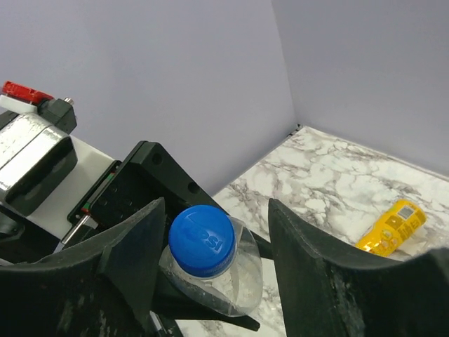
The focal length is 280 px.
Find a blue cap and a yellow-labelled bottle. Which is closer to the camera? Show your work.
Blue cap: at (201, 236), depth ~ 11.9 cm
Yellow-labelled bottle: at (404, 217), depth ~ 56.5 cm
Compare the depths: 11.9 < 56.5
Closer to the camera: blue cap
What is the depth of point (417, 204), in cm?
64.7
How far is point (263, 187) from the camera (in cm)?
84.3
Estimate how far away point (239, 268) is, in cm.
16.6
